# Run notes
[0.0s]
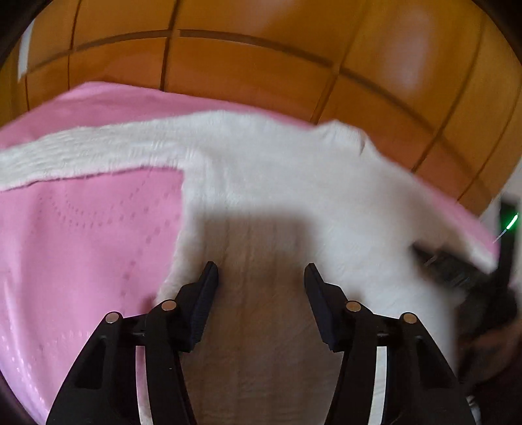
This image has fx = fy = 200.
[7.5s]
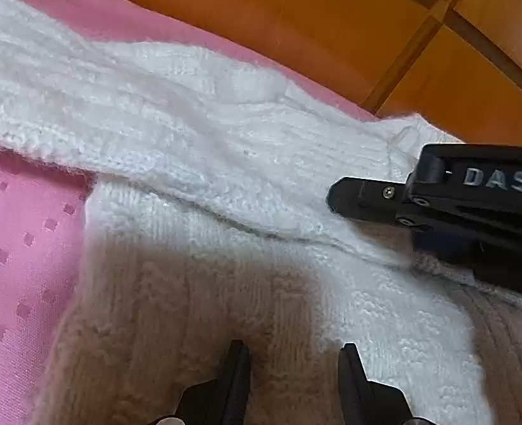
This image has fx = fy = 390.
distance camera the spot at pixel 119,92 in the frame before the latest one 30.4 centimeters
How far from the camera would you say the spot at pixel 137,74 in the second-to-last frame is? 32.9 centimeters
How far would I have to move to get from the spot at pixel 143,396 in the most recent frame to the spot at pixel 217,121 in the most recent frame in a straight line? 14.1 centimeters
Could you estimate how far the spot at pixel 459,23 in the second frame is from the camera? 37.1 centimeters
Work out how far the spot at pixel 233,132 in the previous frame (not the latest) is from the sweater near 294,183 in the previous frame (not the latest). 11.0 centimeters
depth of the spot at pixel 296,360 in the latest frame 12.1 centimeters
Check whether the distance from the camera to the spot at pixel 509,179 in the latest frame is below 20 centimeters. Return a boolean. True
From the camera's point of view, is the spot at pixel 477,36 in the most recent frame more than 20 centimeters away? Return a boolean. True
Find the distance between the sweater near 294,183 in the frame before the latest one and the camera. 20.0 centimeters
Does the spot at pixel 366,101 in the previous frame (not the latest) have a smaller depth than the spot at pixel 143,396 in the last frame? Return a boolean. False
